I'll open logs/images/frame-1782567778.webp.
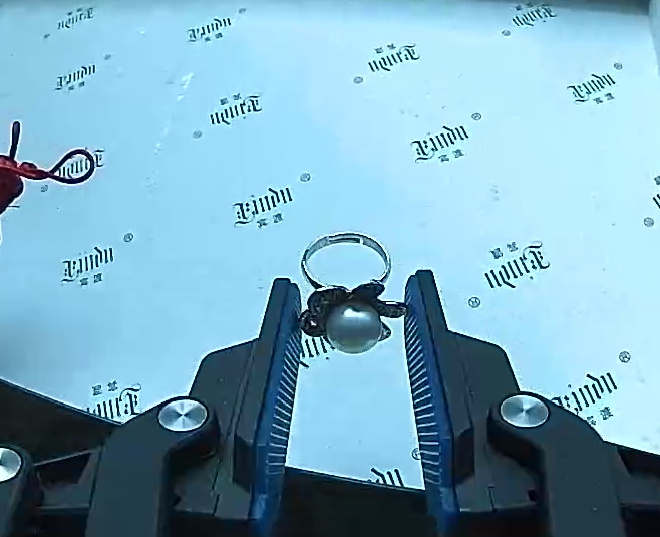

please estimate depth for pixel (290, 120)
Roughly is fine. 20 centimeters
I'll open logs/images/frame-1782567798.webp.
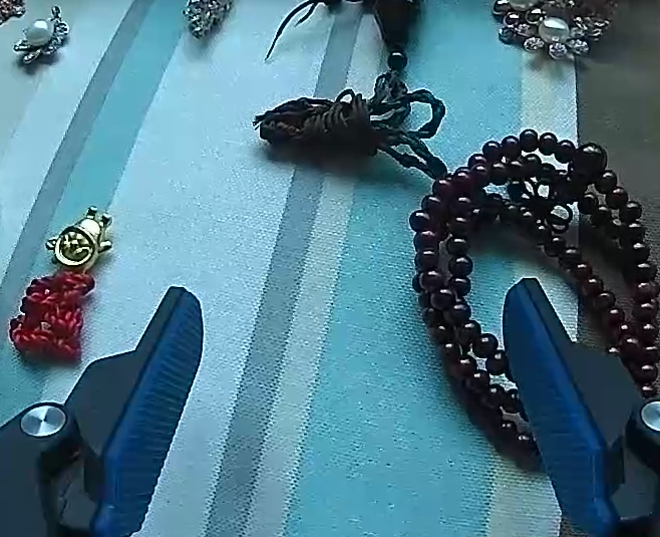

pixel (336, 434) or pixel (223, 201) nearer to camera Pixel (336, 434)
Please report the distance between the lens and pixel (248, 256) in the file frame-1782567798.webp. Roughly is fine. 15 centimeters
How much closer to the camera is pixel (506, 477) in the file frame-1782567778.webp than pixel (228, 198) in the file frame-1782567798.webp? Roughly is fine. 8 centimeters
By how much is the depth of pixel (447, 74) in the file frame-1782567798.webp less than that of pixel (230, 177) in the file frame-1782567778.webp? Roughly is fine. 3 centimeters
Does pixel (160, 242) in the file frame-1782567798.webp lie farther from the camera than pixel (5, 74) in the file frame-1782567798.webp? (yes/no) No
